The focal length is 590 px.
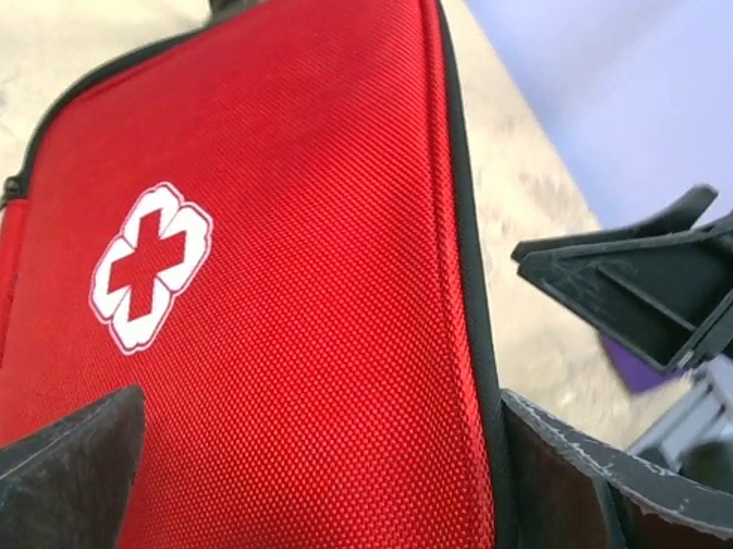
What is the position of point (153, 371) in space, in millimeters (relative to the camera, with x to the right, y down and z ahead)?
(-66, 30, 177)

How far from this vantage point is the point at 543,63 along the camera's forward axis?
0.837 m

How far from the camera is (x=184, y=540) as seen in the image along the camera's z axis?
0.146 metres

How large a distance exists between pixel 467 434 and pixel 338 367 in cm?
3.6

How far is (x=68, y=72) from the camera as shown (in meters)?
0.443

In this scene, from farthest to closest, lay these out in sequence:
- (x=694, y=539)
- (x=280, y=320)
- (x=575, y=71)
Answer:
(x=575, y=71)
(x=280, y=320)
(x=694, y=539)

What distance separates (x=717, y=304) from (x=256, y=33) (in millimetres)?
225

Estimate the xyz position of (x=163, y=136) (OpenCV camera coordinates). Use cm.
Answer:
(-8.0, -5.4, 22.9)

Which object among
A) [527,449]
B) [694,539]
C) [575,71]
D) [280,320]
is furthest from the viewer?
[575,71]

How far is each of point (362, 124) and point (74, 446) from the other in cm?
11.6

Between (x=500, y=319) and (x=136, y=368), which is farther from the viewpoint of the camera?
(x=500, y=319)

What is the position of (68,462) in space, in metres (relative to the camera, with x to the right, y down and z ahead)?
(-0.054, 0.034, 0.102)

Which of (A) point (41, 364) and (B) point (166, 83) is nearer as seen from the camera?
(A) point (41, 364)

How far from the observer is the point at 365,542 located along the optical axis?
0.389ft

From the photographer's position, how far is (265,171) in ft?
0.615

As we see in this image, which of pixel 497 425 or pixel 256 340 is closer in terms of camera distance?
pixel 497 425

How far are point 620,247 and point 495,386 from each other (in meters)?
0.168

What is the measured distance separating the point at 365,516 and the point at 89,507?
2.19 inches

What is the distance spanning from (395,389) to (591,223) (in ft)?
2.398

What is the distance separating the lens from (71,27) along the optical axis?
18.27 inches

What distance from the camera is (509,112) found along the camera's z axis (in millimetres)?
801

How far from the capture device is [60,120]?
0.289 m

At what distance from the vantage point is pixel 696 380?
76.3cm
